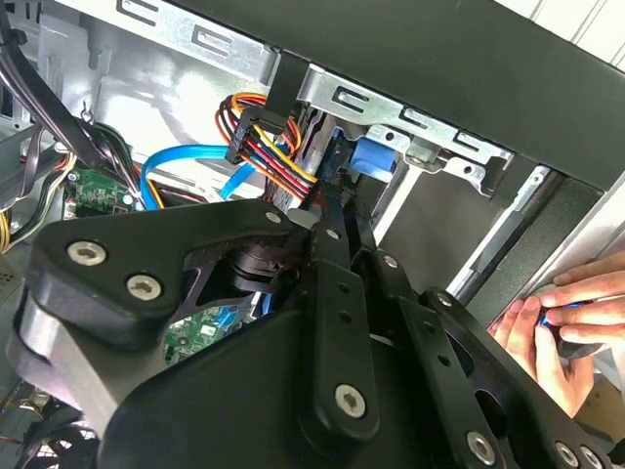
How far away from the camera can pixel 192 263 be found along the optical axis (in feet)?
0.284

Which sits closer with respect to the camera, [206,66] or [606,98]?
[606,98]

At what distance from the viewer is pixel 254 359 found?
0.072 metres

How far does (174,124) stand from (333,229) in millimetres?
220

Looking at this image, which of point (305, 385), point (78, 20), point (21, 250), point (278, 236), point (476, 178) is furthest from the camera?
point (21, 250)

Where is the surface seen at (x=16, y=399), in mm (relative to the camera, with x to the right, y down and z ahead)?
(-273, 154, 355)

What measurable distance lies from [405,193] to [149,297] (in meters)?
0.119

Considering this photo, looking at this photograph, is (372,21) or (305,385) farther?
(372,21)

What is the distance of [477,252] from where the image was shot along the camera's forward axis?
0.166m

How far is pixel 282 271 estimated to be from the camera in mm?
114

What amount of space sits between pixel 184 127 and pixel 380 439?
280 millimetres

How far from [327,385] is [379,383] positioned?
0.020 metres

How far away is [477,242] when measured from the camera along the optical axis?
16.9 cm

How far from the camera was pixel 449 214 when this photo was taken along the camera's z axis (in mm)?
222

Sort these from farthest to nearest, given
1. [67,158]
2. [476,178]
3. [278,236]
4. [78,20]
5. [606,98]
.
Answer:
[67,158] > [78,20] > [476,178] > [606,98] > [278,236]

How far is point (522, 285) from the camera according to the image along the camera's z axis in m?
0.166

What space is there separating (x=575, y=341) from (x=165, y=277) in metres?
0.408

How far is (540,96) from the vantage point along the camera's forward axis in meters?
0.127

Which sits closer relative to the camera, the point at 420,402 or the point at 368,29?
the point at 420,402

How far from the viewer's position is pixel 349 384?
67 millimetres

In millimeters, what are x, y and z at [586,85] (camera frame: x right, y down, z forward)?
(91, -48, 126)

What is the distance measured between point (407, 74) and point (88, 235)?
0.102 m

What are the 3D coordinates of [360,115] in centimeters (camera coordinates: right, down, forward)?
(1.7, -4.0, 13.1)
